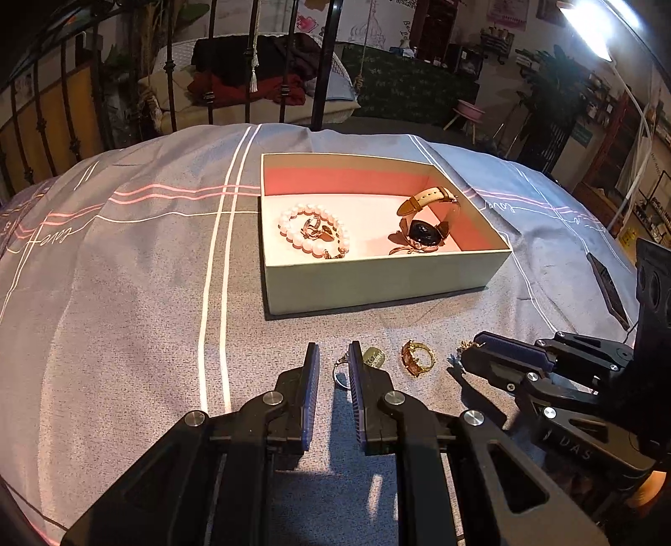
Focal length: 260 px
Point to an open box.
(378,277)
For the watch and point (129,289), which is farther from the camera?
the watch
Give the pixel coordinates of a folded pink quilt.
not in view
